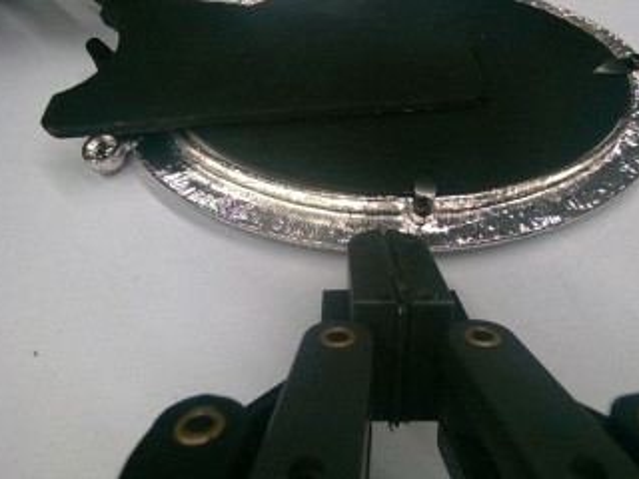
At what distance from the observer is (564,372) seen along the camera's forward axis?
10.0 cm

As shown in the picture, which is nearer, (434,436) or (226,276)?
(434,436)

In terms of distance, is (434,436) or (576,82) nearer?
(434,436)

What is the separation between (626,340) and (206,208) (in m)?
0.114

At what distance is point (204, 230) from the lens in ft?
0.408

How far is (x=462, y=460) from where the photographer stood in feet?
0.207

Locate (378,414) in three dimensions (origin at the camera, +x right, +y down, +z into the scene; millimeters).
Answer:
(10, 31, 75)

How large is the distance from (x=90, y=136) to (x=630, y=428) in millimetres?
143

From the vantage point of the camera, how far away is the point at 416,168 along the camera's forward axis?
0.359 ft

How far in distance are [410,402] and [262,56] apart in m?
0.115

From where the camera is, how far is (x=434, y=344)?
7.1 centimetres

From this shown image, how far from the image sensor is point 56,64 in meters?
0.163

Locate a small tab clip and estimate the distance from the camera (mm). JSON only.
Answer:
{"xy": [422, 196], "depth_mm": 101}

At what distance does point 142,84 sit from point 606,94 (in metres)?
0.144

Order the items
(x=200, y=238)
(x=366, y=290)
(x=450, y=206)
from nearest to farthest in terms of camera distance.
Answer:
(x=366, y=290)
(x=450, y=206)
(x=200, y=238)

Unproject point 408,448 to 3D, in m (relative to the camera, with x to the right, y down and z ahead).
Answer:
(0.018, 0.042, 0.086)

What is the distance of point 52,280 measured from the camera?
0.118m

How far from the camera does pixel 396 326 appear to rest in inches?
2.82
